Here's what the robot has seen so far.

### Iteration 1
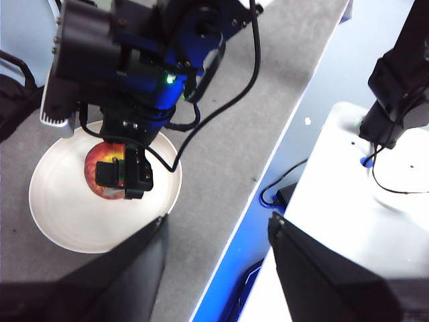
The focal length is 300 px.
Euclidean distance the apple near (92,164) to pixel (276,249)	29.8 cm
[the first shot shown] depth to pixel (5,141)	46.3 cm

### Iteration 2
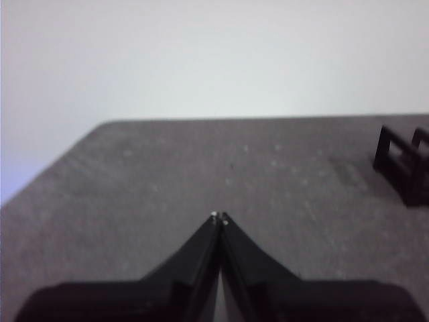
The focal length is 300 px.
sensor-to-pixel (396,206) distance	43.1 cm
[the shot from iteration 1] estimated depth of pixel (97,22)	22.1 cm
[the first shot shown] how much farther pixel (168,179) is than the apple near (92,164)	7.2 cm
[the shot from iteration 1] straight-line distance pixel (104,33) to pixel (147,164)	15.7 cm
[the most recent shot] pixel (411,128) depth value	69.3 cm
